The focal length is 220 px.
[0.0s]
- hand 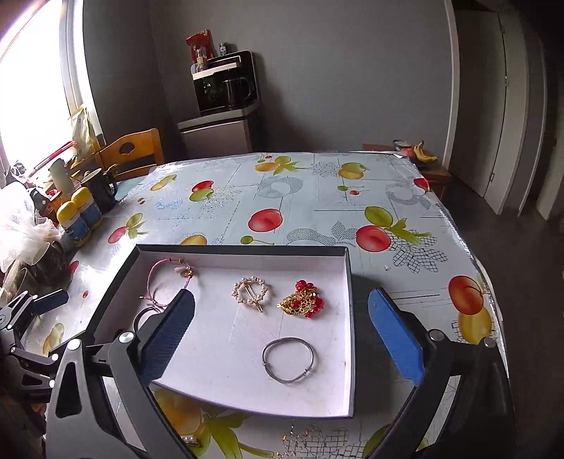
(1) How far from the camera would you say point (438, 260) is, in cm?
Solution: 23.4 cm
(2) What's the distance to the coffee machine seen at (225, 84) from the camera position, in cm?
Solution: 100.0 cm
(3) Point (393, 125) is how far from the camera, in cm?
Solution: 111.9 cm
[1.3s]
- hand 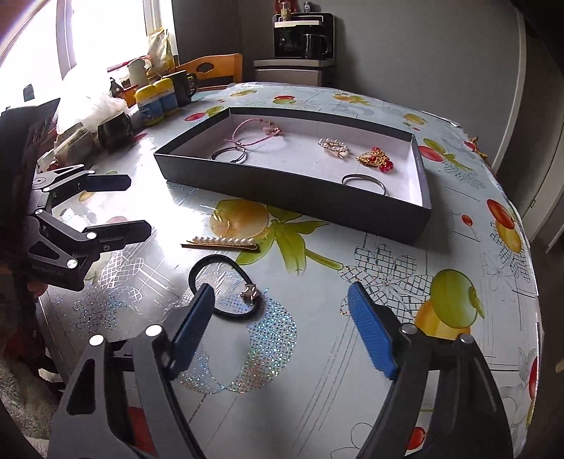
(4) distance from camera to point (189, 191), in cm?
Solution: 22.8 cm
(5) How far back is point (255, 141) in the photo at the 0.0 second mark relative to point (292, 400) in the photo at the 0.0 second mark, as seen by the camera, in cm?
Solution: 99.0 cm
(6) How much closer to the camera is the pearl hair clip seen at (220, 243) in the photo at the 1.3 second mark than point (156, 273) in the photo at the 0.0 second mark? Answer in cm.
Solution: 10.6 cm
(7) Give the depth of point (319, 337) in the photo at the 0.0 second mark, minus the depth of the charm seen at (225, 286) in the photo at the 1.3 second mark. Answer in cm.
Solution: 4.1 cm
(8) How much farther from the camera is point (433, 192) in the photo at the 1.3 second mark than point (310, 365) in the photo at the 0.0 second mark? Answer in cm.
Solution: 4.4 cm
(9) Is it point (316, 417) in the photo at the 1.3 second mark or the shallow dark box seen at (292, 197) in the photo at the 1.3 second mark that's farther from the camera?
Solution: the shallow dark box seen at (292, 197) in the photo at the 1.3 second mark
